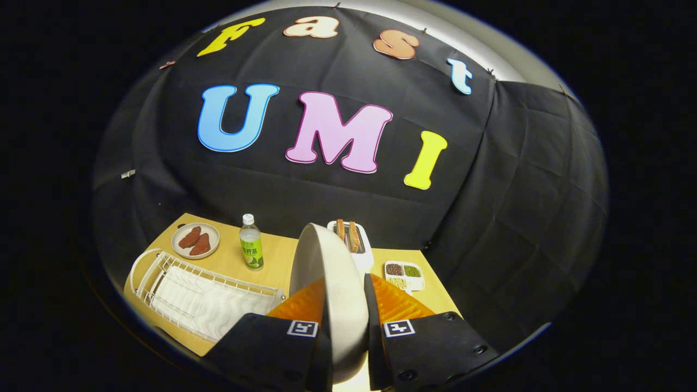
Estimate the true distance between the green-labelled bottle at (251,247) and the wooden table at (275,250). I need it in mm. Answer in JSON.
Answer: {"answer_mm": 167}
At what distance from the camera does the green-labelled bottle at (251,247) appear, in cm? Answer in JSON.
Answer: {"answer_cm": 38.8}
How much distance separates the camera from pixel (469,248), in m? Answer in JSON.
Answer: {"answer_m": 0.789}
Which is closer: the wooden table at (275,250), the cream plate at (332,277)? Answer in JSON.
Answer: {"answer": "cream plate"}
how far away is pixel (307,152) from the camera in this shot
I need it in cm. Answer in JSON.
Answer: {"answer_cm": 58.0}
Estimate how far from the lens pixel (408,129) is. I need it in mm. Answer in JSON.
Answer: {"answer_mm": 634}
